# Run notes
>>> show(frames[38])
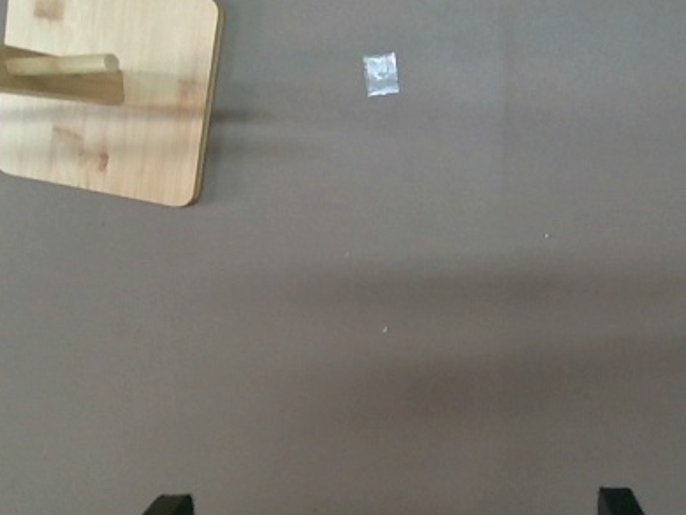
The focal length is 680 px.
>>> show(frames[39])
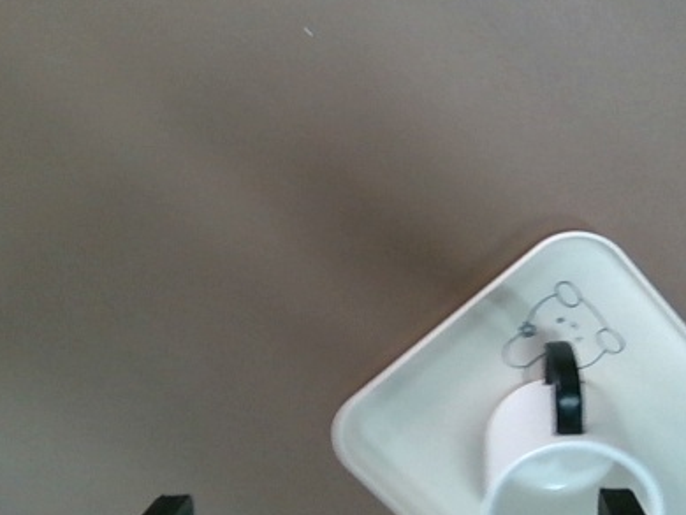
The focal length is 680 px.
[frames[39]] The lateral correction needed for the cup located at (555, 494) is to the right.
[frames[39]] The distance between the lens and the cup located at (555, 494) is 17.5 in.
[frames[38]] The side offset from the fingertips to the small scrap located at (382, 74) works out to 1.4 in left.
